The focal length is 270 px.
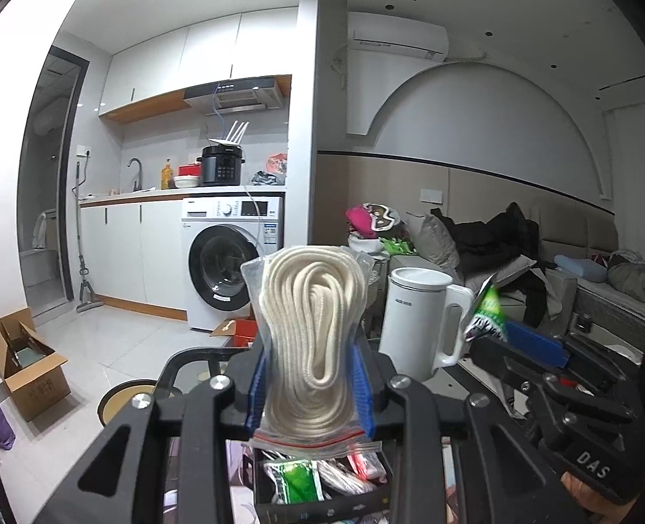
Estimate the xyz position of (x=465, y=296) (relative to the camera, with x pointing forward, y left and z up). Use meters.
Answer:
(0.442, -0.266, -0.063)

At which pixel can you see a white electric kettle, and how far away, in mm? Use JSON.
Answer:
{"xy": [426, 321], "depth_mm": 482}

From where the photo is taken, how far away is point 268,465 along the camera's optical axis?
0.809 ft

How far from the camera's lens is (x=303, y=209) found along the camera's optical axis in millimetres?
1424

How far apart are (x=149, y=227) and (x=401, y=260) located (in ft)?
5.30

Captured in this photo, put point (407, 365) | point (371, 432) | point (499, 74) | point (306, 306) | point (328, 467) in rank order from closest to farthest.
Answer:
point (371, 432) → point (306, 306) → point (328, 467) → point (407, 365) → point (499, 74)

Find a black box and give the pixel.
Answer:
(313, 507)

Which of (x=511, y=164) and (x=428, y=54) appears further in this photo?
(x=511, y=164)

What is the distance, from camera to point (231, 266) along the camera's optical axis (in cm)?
150.1

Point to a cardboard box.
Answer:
[26,360]

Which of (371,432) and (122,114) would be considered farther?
(122,114)

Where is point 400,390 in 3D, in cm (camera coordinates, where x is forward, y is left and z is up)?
(7.2, -2.4, -3.9)

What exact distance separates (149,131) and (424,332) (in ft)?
8.57

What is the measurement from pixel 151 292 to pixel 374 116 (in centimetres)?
208.9

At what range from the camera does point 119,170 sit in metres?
1.91

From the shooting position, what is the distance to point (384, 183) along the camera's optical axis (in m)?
1.92

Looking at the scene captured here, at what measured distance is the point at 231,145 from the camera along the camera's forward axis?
1459 mm

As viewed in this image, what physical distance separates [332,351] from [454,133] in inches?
90.97

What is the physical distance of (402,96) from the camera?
5.837ft

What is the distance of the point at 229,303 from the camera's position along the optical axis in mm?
1407
